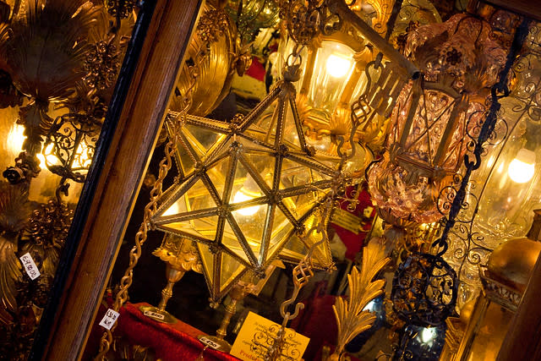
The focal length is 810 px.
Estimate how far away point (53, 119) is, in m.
1.582
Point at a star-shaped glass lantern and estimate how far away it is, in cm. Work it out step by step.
Position in the image: (243, 186)
Endpoints: (211, 296), (296, 74)
Apparent size = √((296 - 211)² + (296 - 74)²) = 238 px
Physical size ≈ 39.6 cm
Distance from the camera = focal length × physical size / apparent size = 810 × 39.6 / 238 = 134.8 cm
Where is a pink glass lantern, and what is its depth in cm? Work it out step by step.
Position in the image: (434, 116)
Endpoints: (396, 224), (472, 16)
Apparent size = √((472 - 396)² + (224 - 16)²) = 221 px
Physical size ≈ 38.3 cm
Distance from the camera = focal length × physical size / apparent size = 810 × 38.3 / 221 = 140.4 cm
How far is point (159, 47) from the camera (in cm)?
146.6
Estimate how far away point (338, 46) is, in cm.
149.1
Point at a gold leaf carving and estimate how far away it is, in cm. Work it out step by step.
Position in the image: (360, 296)
Endpoints: (338, 355), (379, 243)
Apparent size = √((379 - 338)² + (355 - 243)²) = 119 px
Physical size ≈ 22.1 cm
Distance from the camera = focal length × physical size / apparent size = 810 × 22.1 / 119 = 150.4 cm
